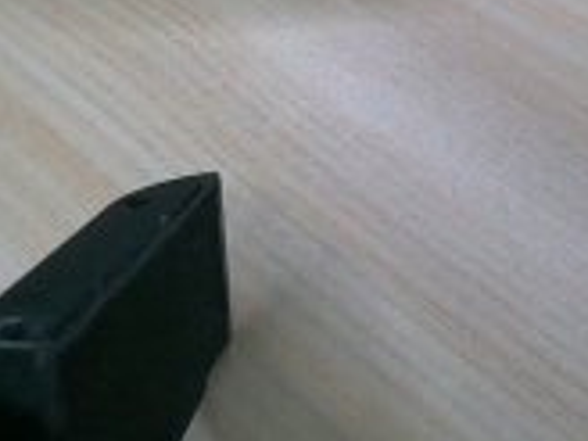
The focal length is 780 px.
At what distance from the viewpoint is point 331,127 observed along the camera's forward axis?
12.6 centimetres

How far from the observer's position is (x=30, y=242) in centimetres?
12.9

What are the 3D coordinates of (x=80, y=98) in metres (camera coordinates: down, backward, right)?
(-0.020, -0.137, -0.034)

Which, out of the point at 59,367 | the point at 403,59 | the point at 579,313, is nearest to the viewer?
the point at 59,367

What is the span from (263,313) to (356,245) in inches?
0.65

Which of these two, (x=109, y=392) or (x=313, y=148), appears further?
(x=313, y=148)

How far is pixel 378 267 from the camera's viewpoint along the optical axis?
0.380 ft

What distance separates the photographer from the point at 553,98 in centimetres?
12.0

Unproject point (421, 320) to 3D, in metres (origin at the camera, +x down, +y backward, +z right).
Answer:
(0.014, -0.112, 0.018)

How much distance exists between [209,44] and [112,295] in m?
0.07

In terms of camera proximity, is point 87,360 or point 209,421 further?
point 209,421

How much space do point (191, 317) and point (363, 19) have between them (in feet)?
0.23

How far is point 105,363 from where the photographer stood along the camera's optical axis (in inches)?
2.73

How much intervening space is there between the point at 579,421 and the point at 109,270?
2.56 inches

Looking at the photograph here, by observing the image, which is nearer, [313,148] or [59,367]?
[59,367]

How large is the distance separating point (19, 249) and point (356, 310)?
52 mm

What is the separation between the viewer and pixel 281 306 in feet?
0.38

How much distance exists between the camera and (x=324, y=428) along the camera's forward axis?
0.11 metres

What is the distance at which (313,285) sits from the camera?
0.385 feet

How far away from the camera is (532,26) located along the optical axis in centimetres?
12.6

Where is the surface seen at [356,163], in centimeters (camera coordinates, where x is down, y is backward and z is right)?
(-0.9, -12.3, 1.0)

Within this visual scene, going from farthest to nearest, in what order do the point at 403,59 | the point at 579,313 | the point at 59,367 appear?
the point at 403,59 → the point at 579,313 → the point at 59,367

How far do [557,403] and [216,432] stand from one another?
0.05 m
